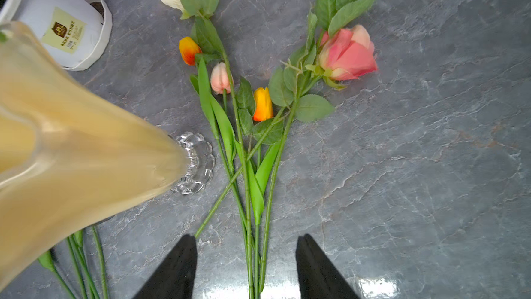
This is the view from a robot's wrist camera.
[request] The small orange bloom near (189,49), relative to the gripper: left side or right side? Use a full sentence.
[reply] To grasp the small orange bloom near (189,49), the jaws have to slide left.
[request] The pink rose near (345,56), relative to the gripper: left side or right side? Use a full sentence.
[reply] To grasp the pink rose near (345,56), the jaws have to slide right.
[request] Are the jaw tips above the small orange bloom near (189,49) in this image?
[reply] No.
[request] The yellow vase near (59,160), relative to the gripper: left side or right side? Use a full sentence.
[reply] To grasp the yellow vase near (59,160), the jaws have to slide left.
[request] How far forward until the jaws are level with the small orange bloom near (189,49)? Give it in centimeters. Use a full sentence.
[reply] The forward offset of the small orange bloom near (189,49) from the gripper's fingertips along the gripper's pointing direction is 27.6cm.
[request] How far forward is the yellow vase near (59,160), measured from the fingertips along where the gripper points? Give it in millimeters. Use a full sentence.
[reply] The approach depth from the fingertips to the yellow vase near (59,160) is about 20mm.
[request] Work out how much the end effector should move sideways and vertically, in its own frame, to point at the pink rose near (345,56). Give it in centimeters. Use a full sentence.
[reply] The alignment correction needed for the pink rose near (345,56) in the gripper's own frame is 10.9cm to the right and 5.8cm up.
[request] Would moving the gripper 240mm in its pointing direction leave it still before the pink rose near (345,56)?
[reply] no
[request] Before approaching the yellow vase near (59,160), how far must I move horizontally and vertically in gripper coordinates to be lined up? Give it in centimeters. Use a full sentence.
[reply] To line the gripper up with the yellow vase near (59,160) in its own frame, it should move 9.2cm to the left and 3.2cm up.
